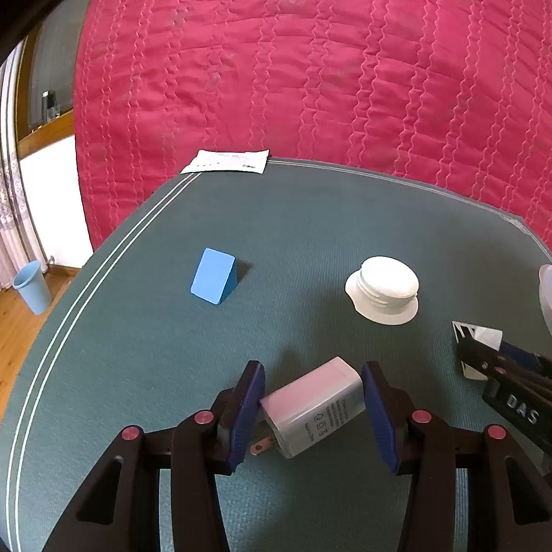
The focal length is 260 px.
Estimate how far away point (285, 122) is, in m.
0.416
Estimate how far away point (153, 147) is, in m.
0.423
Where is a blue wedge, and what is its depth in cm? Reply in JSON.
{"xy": [214, 275], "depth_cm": 18.6}
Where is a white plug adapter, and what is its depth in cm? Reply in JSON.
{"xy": [314, 412], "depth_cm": 9.7}
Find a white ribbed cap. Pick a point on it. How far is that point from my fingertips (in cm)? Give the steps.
Where the fingertips would meet: pixel (313, 365), depth ≈ 13.1 cm
White ribbed cap: pixel (384, 291), depth ≈ 18.8 cm
Forward = object depth − fingertip depth = 18.8 − 13.1 = 5.7 cm
Right of the fingertips ≈ 5.2 cm
Down from the fingertips ≈ -3.9 cm
Distance = √(forward² + right² + down²) = √(5.7² + 5.2² + (-3.9)²) = 8.6 cm
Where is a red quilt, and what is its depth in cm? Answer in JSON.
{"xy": [355, 84], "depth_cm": 36.1}
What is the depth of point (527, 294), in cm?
26.2
